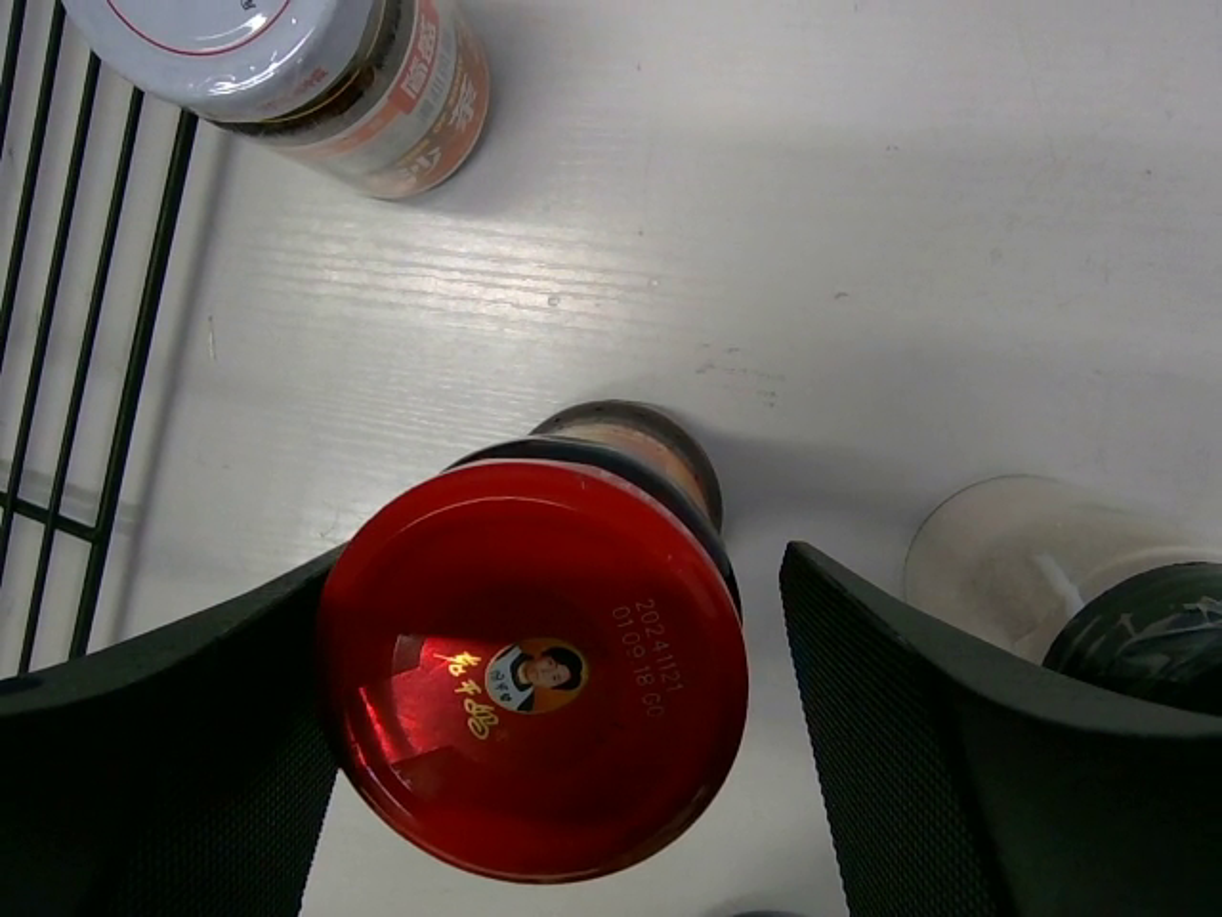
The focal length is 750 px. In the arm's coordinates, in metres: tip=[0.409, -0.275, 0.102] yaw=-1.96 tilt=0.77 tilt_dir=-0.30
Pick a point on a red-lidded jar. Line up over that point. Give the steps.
Red-lidded jar: pixel (531, 650)
Going straight down, the gripper lands at: (578, 552)
Gap right in the picture ≈ 0.000 m
Gap up in the picture ≈ -0.003 m
Picture right, in the arm's axes = (cos(yaw), sin(yaw)) = (cos(-1.96), sin(-1.96)) = (-0.379, -0.925)
Picture up, in the arm's axes = (-sin(yaw), cos(yaw)) = (0.925, -0.379)
Move = gap right × picture right + gap up × picture up = 0.000 × (-0.379, -0.925) + (-0.003) × (0.925, -0.379) = (-0.003, 0.001) m
New position = tip + move = (0.409, -0.275) + (-0.003, 0.001) = (0.406, -0.274) m
Length of the move = √((-0.003)² + 0.001²) = 0.003 m
Already lined up (within 0.02 m)? 0.003 < 0.02, so yes
